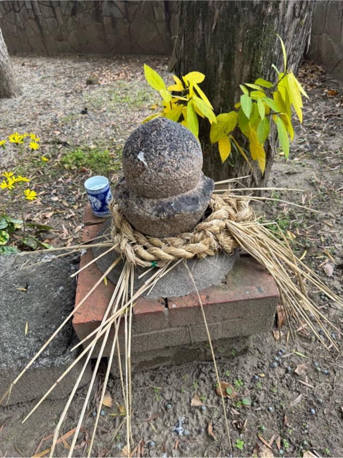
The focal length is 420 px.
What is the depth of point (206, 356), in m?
1.048
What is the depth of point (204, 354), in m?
1.044
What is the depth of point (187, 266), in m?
0.867
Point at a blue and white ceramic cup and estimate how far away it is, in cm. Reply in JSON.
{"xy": [98, 194], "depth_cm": 104.0}
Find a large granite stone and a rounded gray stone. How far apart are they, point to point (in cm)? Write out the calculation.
Large granite stone: at (165, 209), depth ≈ 80.1 cm
Rounded gray stone: at (176, 276), depth ≈ 87.0 cm
Difference across the image ≈ 13.7 cm
Depth difference = 87.0 − 80.1 = 6.9 cm
Straight-line distance = √(difference across the image² + depth difference²) = √(13.7² + 6.9²) = 15.3 cm
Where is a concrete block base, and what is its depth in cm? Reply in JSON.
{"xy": [180, 313], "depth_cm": 85.7}
